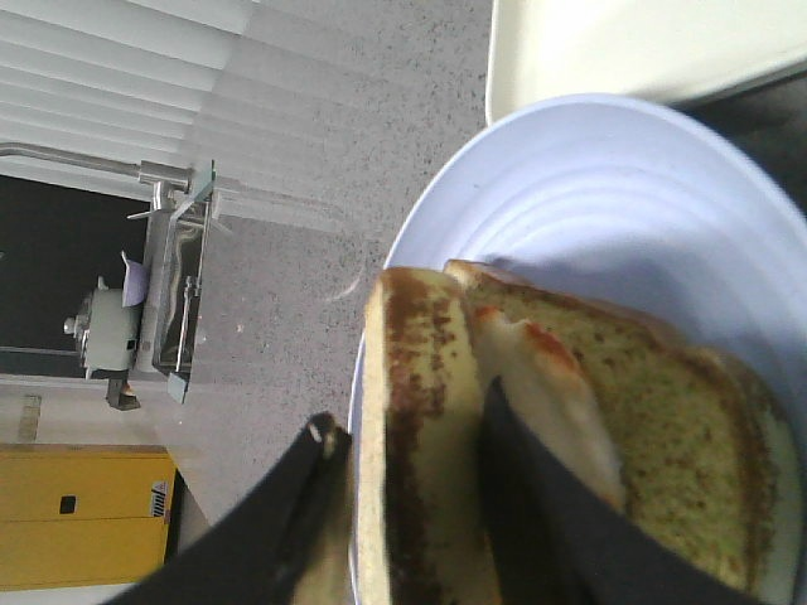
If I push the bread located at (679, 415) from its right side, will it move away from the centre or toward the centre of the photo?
toward the centre
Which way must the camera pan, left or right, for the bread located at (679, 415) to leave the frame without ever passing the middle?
left
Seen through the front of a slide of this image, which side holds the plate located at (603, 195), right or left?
right
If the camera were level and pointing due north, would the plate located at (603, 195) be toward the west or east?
east
